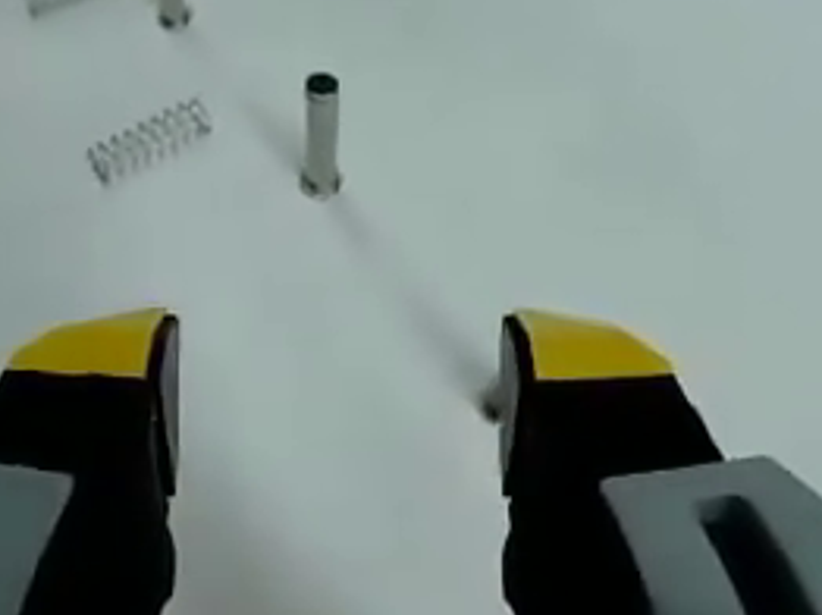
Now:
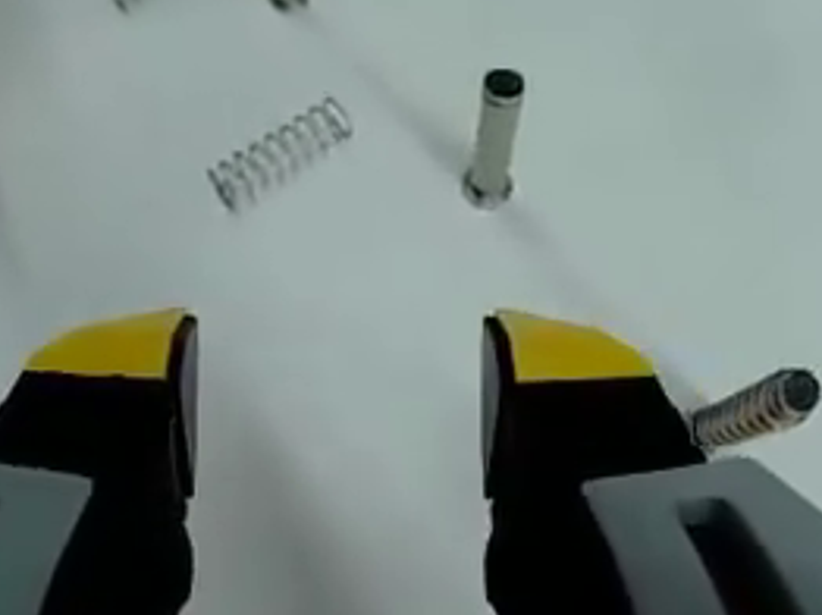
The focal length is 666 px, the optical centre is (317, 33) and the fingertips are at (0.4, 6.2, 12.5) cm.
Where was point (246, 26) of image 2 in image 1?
[135, 40]
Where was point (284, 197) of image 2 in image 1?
[150, 178]
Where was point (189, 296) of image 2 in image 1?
[66, 255]
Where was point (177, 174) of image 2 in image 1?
[63, 154]
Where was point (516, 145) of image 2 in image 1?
[338, 142]
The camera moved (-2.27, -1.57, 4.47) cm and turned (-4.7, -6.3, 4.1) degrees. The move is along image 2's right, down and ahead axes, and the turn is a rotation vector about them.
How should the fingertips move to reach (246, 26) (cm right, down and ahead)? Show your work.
Match in image 1: (135, 40)
Lens distortion: too large to triangulate
Depth by eye ~ 28.1 cm
Right of the camera = (x - centre x) * depth / focal length = (246 - 317) * 28.1 / 666 = -3.0 cm
Down from the camera = (y - centre y) * depth / focal length = (26 - 33) * 28.1 / 666 = -0.3 cm
From the fingertips = (right, down, depth) - fingertips = (-3.0, -0.3, 28.1) - (0.4, 6.2, 12.5) = (-3.4, -6.5, 15.6) cm
If I closed now, would that point be between the fingertips? no
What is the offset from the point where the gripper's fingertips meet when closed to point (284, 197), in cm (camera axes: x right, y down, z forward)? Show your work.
Match in image 1: (150, 178)
Lens distortion: small
Corrected for the turn = (150, 178) rotated by (4.7, 6.3, -4.1) degrees = (236, 128)
Disparity in y = 128 - 197 = -69 px
Pixels from centre = 128 - 33 = 95 px
Depth = (focal length * move down - pixels from centre * move ahead) / disparity = (666 * (-1.57) - 95 * 4.47) / (-69) = (-1045.62 - 424.65) / (-69) = -1470.27 / (-69) = 21.3 cm
Right of the camera = (x - centre x) * depth / focal length = (284 - 317) * 21.3 / 666 = -1.1 cm
Down from the camera = (y - centre y) * depth / focal length = (197 - 33) * 21.3 / 666 = 5.2 cm
From the fingertips = (right, down, depth) - fingertips = (-1.1, 5.2, 21.3) - (0.4, 6.2, 12.5) = (-1.5, -1.0, 8.8) cm
If I closed now, would that point be between the fingertips? no
